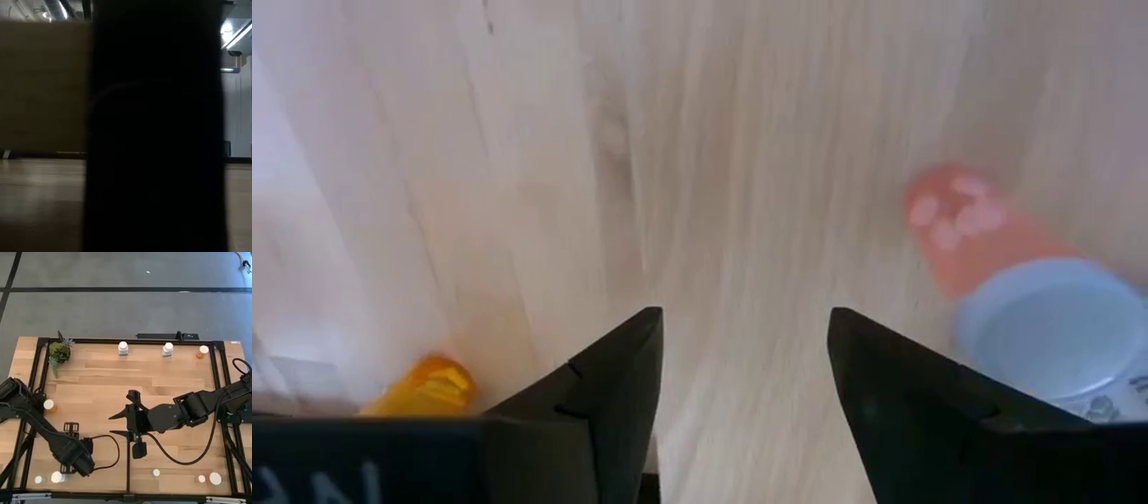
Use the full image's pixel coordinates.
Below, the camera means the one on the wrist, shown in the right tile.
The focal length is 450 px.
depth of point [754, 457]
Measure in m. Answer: 0.195 metres
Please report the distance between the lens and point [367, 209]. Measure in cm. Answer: 21.9 centimetres
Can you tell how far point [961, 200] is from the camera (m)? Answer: 0.127 metres
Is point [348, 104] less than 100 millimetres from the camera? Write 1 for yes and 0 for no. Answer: 0
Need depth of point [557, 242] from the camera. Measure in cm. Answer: 20.9 centimetres
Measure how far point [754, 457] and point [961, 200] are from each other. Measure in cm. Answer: 13.3 centimetres
